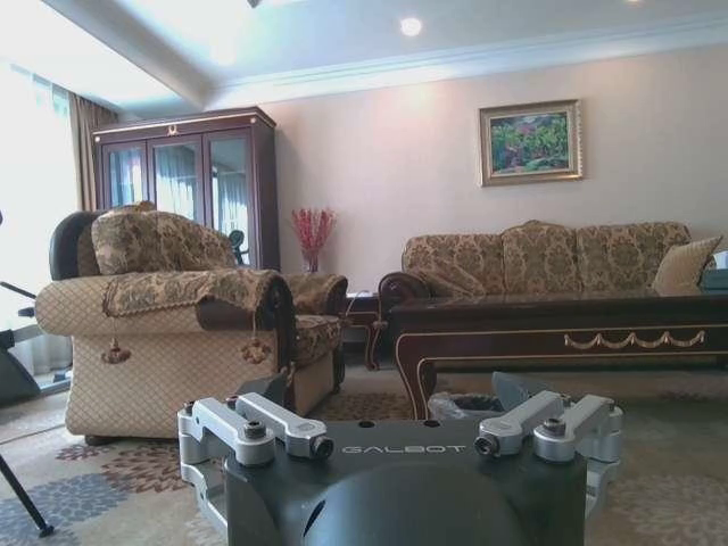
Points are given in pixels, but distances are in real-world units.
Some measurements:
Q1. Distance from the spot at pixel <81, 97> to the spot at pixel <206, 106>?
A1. 1.03 m

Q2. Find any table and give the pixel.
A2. <556, 331>

